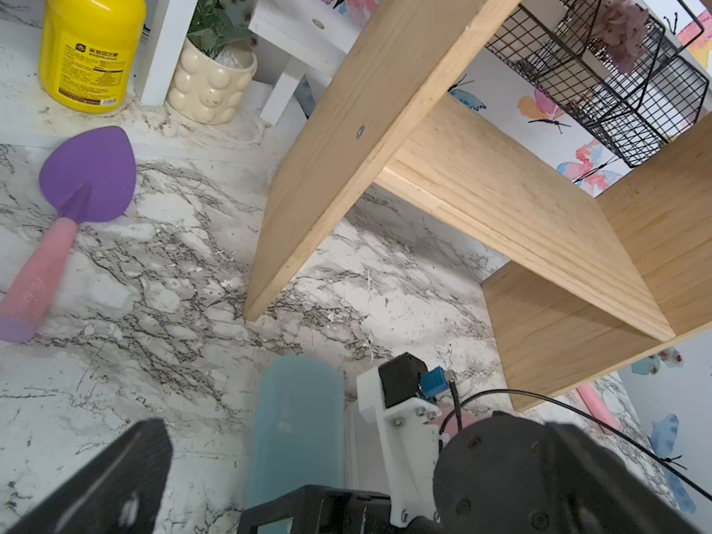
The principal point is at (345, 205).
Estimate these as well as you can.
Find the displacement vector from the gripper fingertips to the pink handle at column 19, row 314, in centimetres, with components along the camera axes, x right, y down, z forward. (-21.7, 0.9, 16.2)
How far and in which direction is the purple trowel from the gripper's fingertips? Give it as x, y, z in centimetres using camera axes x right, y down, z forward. (-24.1, -8.0, 26.3)
